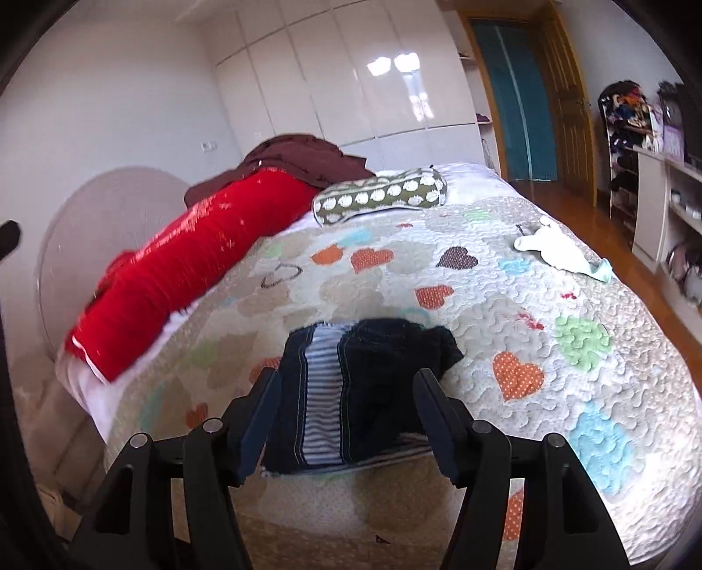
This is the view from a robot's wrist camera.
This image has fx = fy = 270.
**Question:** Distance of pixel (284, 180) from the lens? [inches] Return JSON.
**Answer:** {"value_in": 35.6}

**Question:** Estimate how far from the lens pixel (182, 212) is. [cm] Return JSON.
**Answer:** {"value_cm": 155.7}

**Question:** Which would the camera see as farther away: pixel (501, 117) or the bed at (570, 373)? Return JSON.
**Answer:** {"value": "pixel (501, 117)"}

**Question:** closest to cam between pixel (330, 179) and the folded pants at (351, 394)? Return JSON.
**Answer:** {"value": "folded pants at (351, 394)"}

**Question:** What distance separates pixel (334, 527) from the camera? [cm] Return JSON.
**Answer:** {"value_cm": 16.7}

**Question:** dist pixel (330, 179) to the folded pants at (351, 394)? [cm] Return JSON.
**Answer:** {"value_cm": 92.1}

